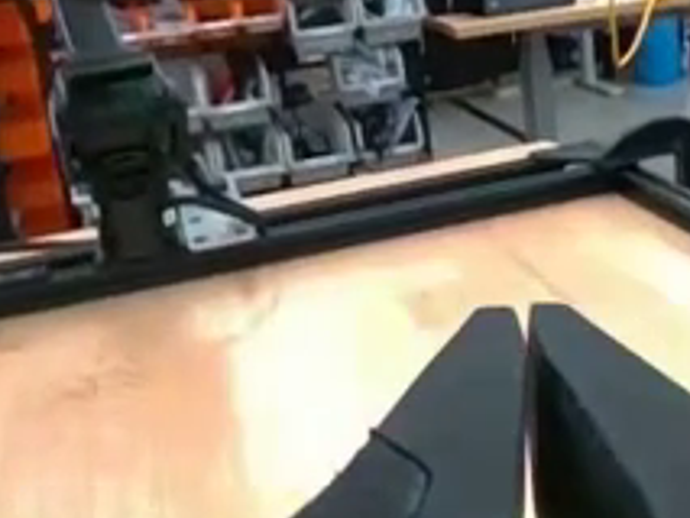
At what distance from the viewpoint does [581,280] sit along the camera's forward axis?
66.0cm

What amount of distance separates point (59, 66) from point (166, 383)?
0.860 feet

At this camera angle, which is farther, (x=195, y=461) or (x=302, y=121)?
(x=302, y=121)

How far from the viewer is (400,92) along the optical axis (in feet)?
7.882

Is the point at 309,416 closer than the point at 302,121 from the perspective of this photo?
Yes

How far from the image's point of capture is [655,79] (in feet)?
13.611

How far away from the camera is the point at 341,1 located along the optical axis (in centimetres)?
233.1

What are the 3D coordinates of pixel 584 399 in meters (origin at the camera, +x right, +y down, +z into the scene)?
(0.019, 0.011, 0.080)

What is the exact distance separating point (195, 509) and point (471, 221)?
38.3 cm

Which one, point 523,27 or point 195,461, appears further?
point 523,27

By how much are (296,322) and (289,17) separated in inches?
69.76

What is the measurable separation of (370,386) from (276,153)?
201.6cm

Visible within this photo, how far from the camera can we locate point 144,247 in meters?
0.770

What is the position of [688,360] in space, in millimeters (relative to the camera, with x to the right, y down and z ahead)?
(178, 52, 535)

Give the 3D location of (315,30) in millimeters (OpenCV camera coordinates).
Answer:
(-63, -518, 2332)

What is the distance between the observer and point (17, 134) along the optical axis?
2663mm

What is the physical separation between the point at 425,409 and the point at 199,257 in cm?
70.5

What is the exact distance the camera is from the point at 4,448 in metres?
0.569

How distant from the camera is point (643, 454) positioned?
2.78 inches

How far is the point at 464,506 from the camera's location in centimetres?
6.5

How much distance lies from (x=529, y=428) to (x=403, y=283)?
0.620 meters
